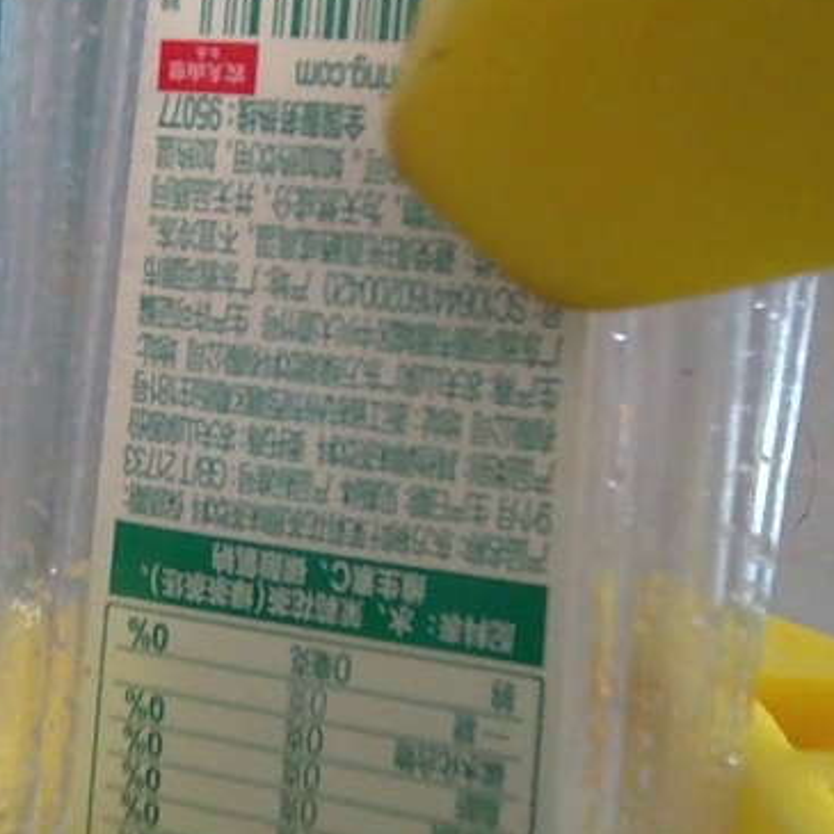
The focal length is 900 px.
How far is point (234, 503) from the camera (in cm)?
6.3
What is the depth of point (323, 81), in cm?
6.2
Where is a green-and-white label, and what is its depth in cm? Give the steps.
Position in the image: (339, 398)
Edge pixels: (116, 346), (567, 375)
Apparent size = sqrt((567 - 116)^2 + (375 - 346)^2) = 452 px
True size: about 3.2 cm
Depth = focal length * true size / apparent size = 900 * 3.2 / 452 = 6.4 cm
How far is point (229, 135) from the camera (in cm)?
6.3
